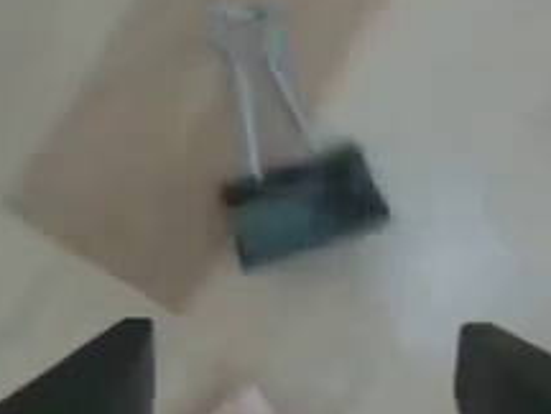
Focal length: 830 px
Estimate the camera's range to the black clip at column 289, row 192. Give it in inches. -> 7.0 in
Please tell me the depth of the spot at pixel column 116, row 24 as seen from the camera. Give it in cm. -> 17.8 cm
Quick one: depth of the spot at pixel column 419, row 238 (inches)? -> 7.5 in
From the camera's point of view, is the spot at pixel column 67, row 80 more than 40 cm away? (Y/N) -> N
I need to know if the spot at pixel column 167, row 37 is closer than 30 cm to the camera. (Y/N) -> Y
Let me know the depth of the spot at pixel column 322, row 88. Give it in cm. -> 18.6 cm
